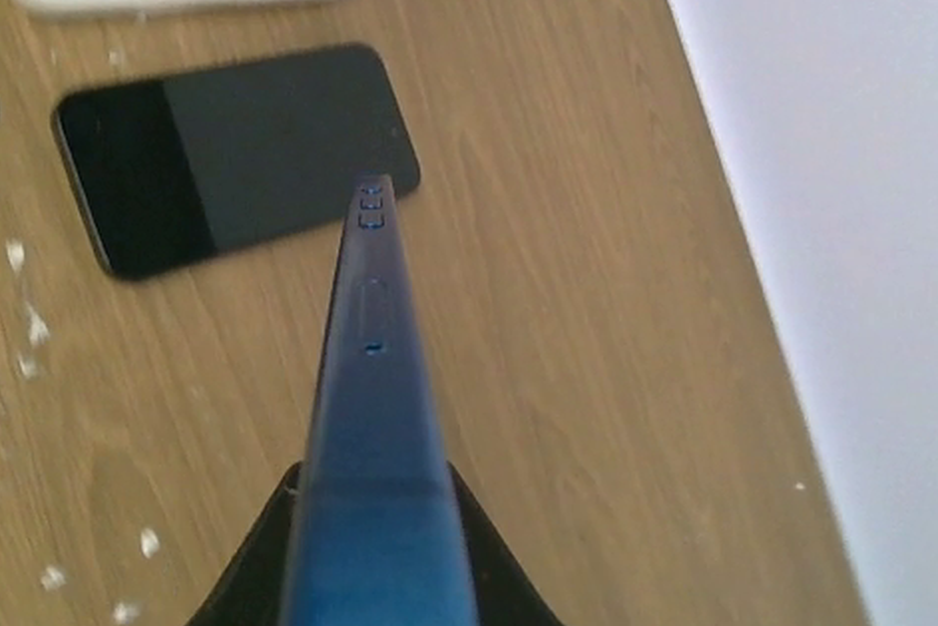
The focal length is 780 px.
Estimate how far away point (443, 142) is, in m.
0.372
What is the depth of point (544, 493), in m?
0.367
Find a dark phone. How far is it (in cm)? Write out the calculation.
Location: (198, 164)
Endpoints: (213, 68), (264, 240)
Size in pixels = √((264 − 213)² + (240 − 68)²) = 179 px
Real size ≈ 6.9 cm
Depth = focal length × real size / size in pixels = 780 × 6.9 / 179 = 30.1 cm
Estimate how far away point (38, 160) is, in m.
0.262
